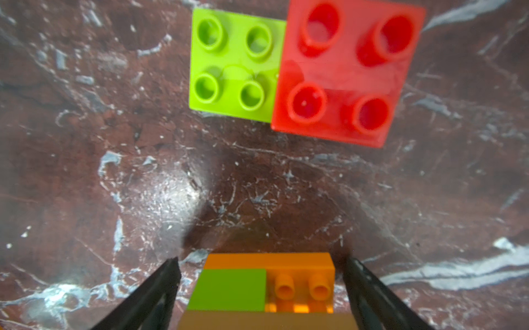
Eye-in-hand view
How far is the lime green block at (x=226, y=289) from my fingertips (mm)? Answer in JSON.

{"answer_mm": 23}

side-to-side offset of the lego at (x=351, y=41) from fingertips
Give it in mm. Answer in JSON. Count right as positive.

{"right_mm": 22}

